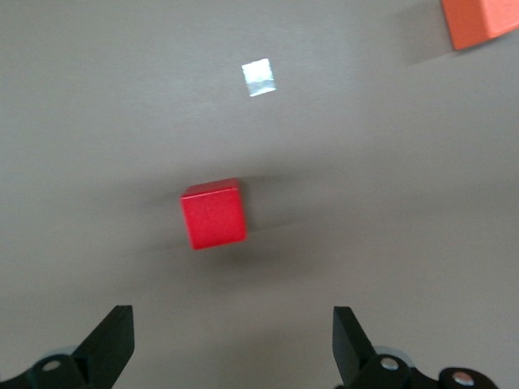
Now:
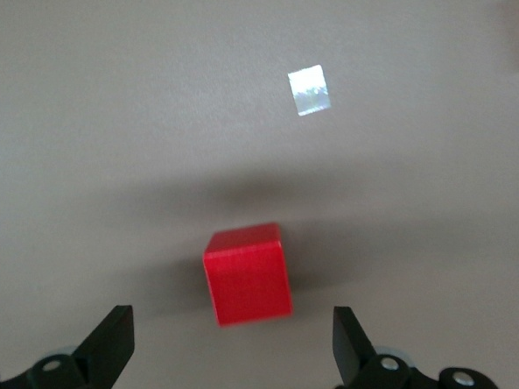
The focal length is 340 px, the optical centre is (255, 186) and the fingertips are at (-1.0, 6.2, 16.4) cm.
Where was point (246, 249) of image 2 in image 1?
[212, 192]
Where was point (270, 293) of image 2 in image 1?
[230, 223]
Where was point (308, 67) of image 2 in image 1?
[257, 60]
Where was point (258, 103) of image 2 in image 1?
[220, 87]
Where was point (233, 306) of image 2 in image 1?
[203, 233]
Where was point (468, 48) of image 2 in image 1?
[375, 47]
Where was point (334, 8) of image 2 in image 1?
[276, 15]
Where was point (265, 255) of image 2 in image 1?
[227, 196]
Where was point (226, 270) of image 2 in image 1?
[197, 207]
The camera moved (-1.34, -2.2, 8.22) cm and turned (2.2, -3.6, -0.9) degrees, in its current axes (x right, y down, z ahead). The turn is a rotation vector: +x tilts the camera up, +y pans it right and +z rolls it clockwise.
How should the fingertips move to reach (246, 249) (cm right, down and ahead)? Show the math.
Same point in image 1: (212, 192)
Lens distortion: small
With the camera's turn undone = (212, 192) rotated by (-2.2, 3.6, 0.9) degrees = (233, 204)
Parallax in y = 204 - 249 = -45 px
Pixels from centre = 204 - 186 = 18 px
Depth = (focal length * move down - pixels from centre * move ahead) / parallax = (340 * (-2.2) - 18 * 8.22) / (-45) = (-748 - 147.96) / (-45) = -895.96 / (-45) = 19.9 cm
Right of the camera = (x - centre x) * depth / focal length = (246 - 255) * 19.9 / 340 = -0.5 cm
Down from the camera = (y - centre y) * depth / focal length = (249 - 186) * 19.9 / 340 = 3.7 cm
From the fingertips = (right, down, depth) - fingertips = (-0.5, 3.7, 19.9) - (-1.0, 6.2, 16.4) = (0.5, -2.5, 3.5) cm
Would closing now pinch that exact spot? no
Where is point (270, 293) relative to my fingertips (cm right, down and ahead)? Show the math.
Same point in image 1: (230, 223)
Lens distortion: small
With the camera's turn undone = (230, 223) rotated by (-2.2, 3.6, 0.9) degrees = (251, 236)
Parallax in y = 236 - 293 = -57 px
Pixels from centre = 236 - 186 = 50 px
Depth = (focal length * move down - pixels from centre * move ahead) / parallax = (340 * (-2.2) - 50 * 8.22) / (-57) = (-748 - 411) / (-57) = -1159 / (-57) = 20.3 cm
Right of the camera = (x - centre x) * depth / focal length = (270 - 255) * 20.3 / 340 = 0.9 cm
Down from the camera = (y - centre y) * depth / focal length = (293 - 186) * 20.3 / 340 = 6.4 cm
From the fingertips = (right, down, depth) - fingertips = (0.9, 6.4, 20.3) - (-1.0, 6.2, 16.4) = (1.9, 0.2, 3.9) cm
Would closing now pinch that exact spot? no
